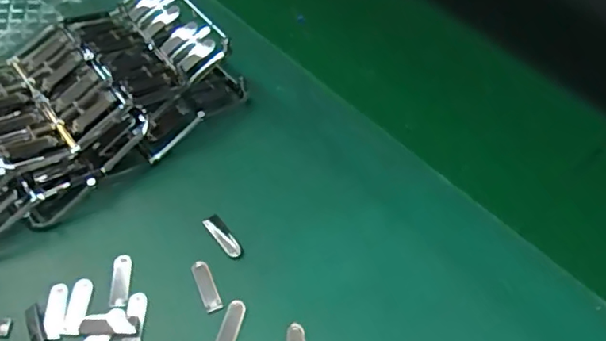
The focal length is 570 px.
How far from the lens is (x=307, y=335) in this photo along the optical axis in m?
0.281

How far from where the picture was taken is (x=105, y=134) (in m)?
0.317

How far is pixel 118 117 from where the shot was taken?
317 mm

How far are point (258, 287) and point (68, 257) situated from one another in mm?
101

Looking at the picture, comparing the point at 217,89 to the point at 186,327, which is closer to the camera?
the point at 186,327

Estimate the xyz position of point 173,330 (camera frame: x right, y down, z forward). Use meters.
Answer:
(-0.064, 0.078, 0.280)

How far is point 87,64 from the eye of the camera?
1.099 feet

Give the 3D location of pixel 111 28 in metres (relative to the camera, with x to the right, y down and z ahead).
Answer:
(-0.120, -0.089, 0.357)

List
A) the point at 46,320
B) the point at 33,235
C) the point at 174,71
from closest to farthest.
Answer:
1. the point at 46,320
2. the point at 33,235
3. the point at 174,71

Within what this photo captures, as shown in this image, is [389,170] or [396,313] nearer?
[396,313]

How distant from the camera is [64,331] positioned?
10.82 inches

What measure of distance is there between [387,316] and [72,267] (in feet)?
0.533

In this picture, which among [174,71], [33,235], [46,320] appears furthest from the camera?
[174,71]

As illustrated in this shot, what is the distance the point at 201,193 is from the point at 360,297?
10.6 cm

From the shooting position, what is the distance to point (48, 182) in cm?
30.9

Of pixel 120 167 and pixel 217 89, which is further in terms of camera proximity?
pixel 217 89

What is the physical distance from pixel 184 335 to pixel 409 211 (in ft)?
0.452

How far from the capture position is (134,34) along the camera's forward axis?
1.157 feet

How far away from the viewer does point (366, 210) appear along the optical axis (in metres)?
0.320

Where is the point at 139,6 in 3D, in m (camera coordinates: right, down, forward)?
(-0.106, -0.106, 0.370)

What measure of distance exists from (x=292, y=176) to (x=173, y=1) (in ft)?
0.466

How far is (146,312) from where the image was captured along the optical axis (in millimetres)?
286

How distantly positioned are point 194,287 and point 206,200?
0.051m
